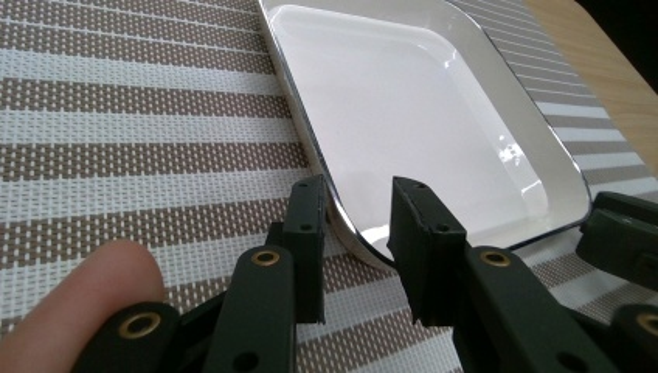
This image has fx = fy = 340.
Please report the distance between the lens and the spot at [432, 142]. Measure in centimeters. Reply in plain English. It's roughly 16.6 centimeters from the lens.
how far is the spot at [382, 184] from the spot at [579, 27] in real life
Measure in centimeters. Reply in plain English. They're about 40.5 centimeters apart.
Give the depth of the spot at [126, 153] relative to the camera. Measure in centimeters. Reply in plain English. Close to 10.1 centimeters.
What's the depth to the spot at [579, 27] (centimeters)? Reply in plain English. Close to 38.4 centimeters.
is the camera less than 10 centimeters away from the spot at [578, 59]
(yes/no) no
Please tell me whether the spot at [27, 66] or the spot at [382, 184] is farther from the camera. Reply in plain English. The spot at [382, 184], by depth.
